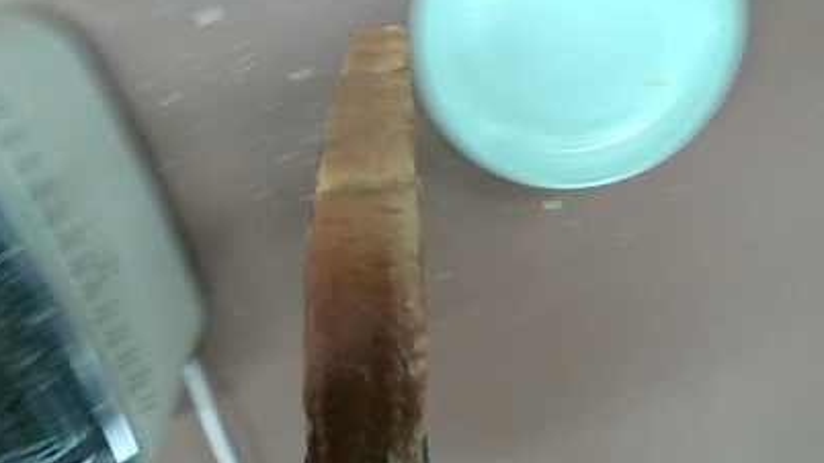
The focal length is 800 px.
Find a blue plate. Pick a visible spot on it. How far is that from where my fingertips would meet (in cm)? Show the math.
Where the fingertips would meet: at (370, 460), depth ≈ 16.4 cm
Blue plate: at (581, 7), depth ≈ 49.4 cm
Ahead = object depth - fingertip depth = 49.4 - 16.4 = 33.0 cm
Right of the fingertips ≈ 11.0 cm
Down from the fingertips ≈ -15.7 cm
Straight-line distance = sqrt(ahead^2 + right^2 + down^2) = sqrt(33.0^2 + 11.0^2 + (-15.7)^2) = 38.2 cm
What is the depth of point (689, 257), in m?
0.557
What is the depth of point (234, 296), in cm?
53.7
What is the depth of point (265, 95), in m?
0.498
